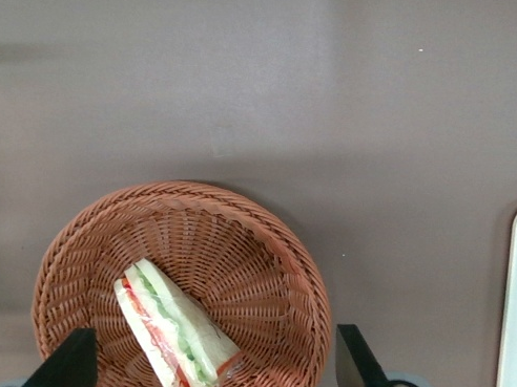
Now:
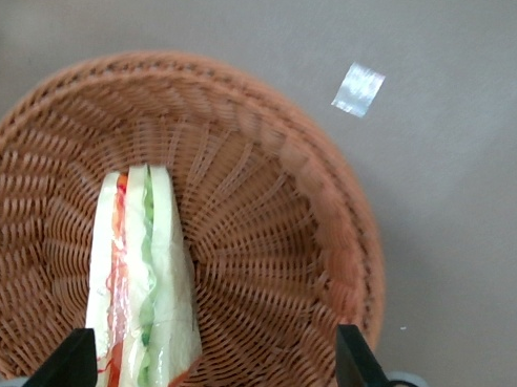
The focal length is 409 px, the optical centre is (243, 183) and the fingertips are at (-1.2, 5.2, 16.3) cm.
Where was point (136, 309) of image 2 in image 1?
[176, 345]
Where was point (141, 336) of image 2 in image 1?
[187, 356]
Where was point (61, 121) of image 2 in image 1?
[67, 272]
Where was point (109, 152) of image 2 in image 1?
[107, 270]
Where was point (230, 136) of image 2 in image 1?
[169, 215]
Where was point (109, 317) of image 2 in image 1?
[165, 358]
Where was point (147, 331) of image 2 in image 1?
[189, 352]
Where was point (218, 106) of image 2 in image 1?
[149, 205]
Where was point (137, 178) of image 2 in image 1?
[132, 275]
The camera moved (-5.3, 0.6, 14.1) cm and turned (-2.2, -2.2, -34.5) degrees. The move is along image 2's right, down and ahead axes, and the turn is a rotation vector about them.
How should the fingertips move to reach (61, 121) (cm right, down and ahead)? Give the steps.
Same point in image 1: (67, 272)
Lens distortion: small
Without the rotation = (67, 272) rotated by (2.2, 2.2, 34.5) degrees = (70, 147)
Parallax in y = 147 - 121 = 26 px
Pixels from centre = 147 - 183 = -36 px
Depth = (focal length · move down - pixels from centre · move ahead) / parallax = (409 · 0.6 - (-36) · 14.1) / 26 = (245.4 - (-507.6)) / 26 = 753 / 26 = 29.0 cm
Right of the camera = (x - centre x) · depth / focal length = (61 - 243) · 29.0 / 409 = -12.9 cm
Down from the camera = (y - centre y) · depth / focal length = (121 - 183) · 29.0 / 409 = -4.4 cm
Offset = (right, down, depth) - fingertips = (-12.9, -4.4, 29.0) - (-1.2, 5.2, 16.3) = (-11.7, -9.6, 12.7) cm
Between the fingers? no
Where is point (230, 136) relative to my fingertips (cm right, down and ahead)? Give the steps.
Same point in image 1: (169, 215)
Lens distortion: small
Without the rotation = (169, 215) rotated by (2.2, 2.2, 34.5) degrees = (184, 157)
Parallax in x = 184 - 230 = -46 px
Pixels from centre = 184 - 243 = -59 px
Depth = (focal length · move right - pixels from centre · move ahead) / parallax = (409 · (-5.3) - (-59) · 14.1) / (-46) = (-2167.7 - (-831.9)) / (-46) = -1335.8 / (-46) = 29.0 cm
Right of the camera = (x - centre x) · depth / focal length = (230 - 243) · 29.0 / 409 = -0.9 cm
Down from the camera = (y - centre y) · depth / focal length = (136 - 183) · 29.0 / 409 = -3.3 cm
Offset = (right, down, depth) - fingertips = (-0.9, -3.3, 29.0) - (-1.2, 5.2, 16.3) = (0.3, -8.5, 12.7) cm
Between the fingers? no
